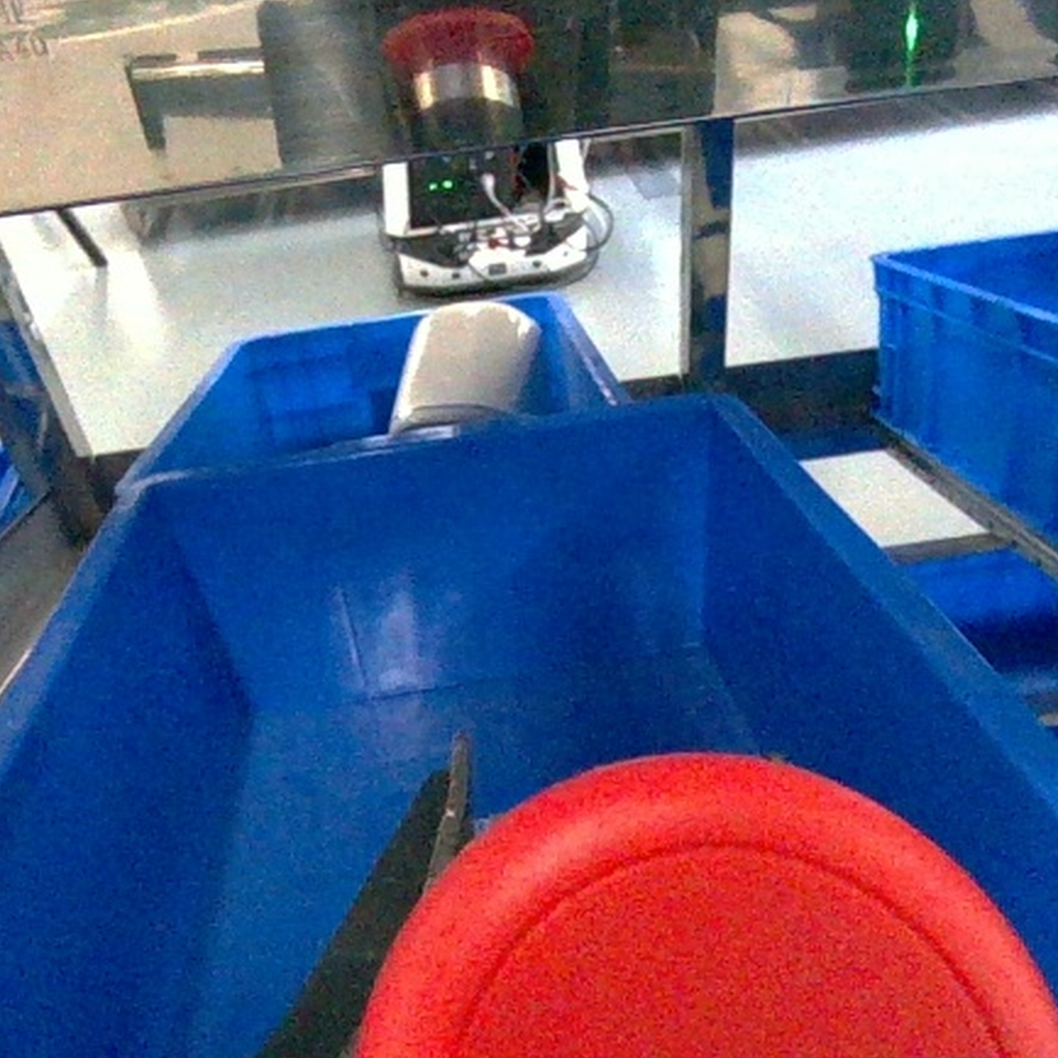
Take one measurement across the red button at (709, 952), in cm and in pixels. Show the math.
True size ≈ 4.1 cm
Edge pixels: (389, 952), (1027, 952)
Size in the image = 1027 − 389 = 638 px
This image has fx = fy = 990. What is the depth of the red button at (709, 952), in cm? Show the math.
Distance from the camera = focal length × true size / size in the image = 990 × 4.1 / 638 = 6.4 cm
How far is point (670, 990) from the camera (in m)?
0.059
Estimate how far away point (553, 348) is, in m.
0.892
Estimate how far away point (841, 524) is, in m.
0.421
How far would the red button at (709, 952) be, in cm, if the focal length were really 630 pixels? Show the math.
Distance from the camera = focal length × true size / size in the image = 630 × 4.1 / 638 = 4.0 cm
